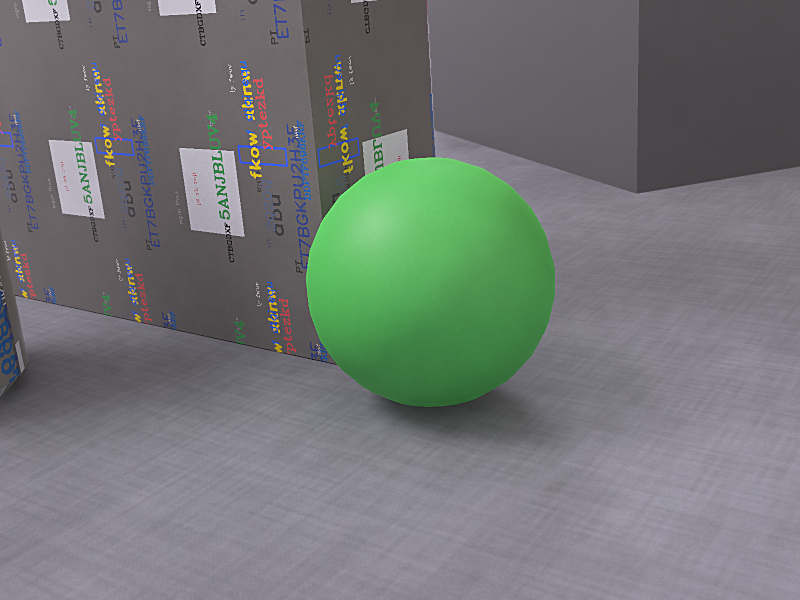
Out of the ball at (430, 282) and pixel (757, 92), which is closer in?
The ball at (430, 282)
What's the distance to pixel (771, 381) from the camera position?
26.2 centimetres
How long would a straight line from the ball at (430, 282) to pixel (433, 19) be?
49.0 centimetres
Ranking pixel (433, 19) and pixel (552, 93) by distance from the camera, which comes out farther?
Pixel (433, 19)
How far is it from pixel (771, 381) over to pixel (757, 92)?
27.1 centimetres
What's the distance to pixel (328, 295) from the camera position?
23.7 centimetres
